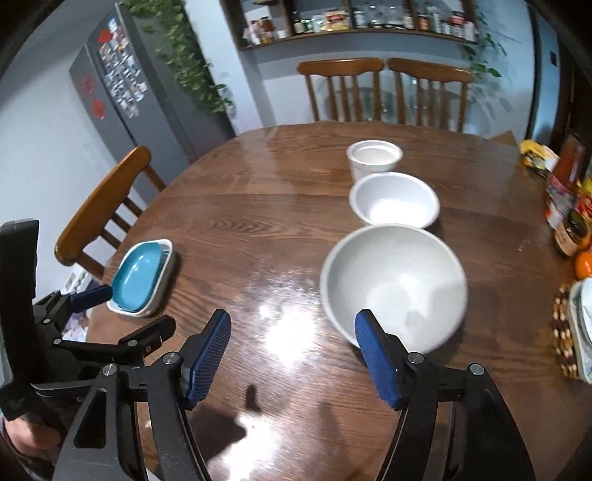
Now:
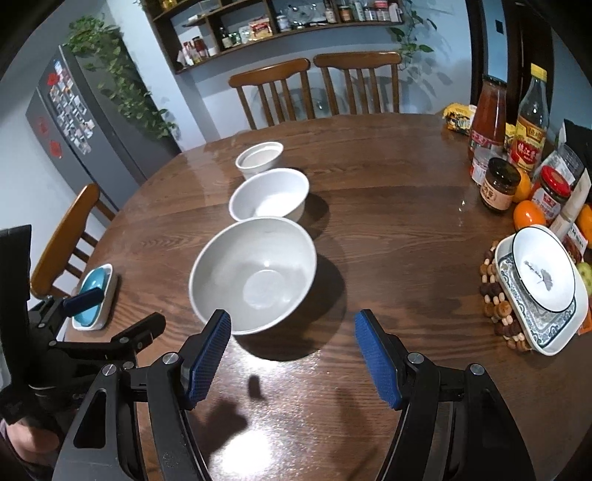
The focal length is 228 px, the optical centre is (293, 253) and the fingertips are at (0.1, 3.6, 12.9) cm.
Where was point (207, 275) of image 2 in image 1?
[336, 279]
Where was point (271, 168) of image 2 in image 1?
[390, 171]
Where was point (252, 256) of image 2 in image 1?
[379, 265]
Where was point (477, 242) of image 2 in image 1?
[547, 281]
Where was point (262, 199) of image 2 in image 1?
[377, 201]
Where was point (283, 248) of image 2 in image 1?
[417, 263]
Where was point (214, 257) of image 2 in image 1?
[344, 258]
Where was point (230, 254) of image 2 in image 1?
[357, 258]
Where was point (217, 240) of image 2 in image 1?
[350, 240]
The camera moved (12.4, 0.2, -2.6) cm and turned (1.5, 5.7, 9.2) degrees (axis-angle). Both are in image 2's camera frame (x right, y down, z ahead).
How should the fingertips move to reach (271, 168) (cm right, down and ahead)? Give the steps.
In image 1: (390, 171)
Lens distortion: too large to triangulate
Depth by eye ~ 33.7 cm
Right of the camera ~ -3.5 cm
Down from the camera ~ -13.1 cm
Offset = (right, down, depth) - fingertips = (-3.5, -13.1, 33.7) - (0.1, 3.6, 12.9) = (-3.6, -16.7, 20.8) cm
Between the fingers? no
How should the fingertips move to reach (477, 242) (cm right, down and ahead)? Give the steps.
In image 1: (547, 281)
Lens distortion: too large to triangulate
Depth by eye ~ 22.9 cm
Right of the camera ~ 24.2 cm
Down from the camera ~ -1.5 cm
Offset = (right, down, depth) - fingertips = (24.2, -1.5, 22.9) - (0.1, 3.6, 12.9) = (24.1, -5.1, 10.0) cm
Between the fingers? no
